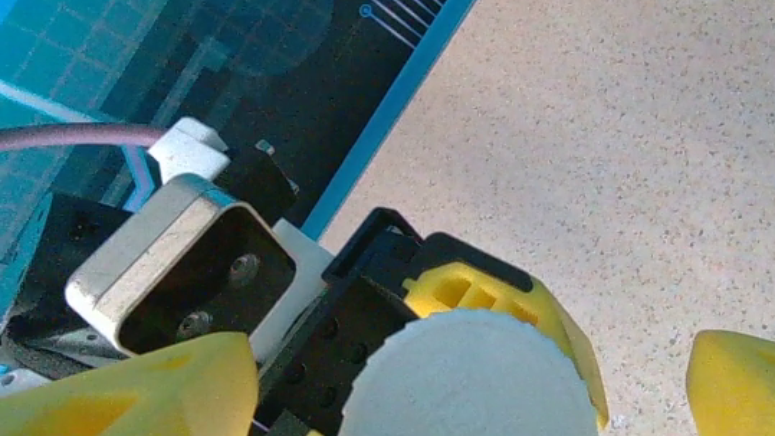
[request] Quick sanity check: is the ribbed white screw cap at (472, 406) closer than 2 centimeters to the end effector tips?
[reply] Yes.
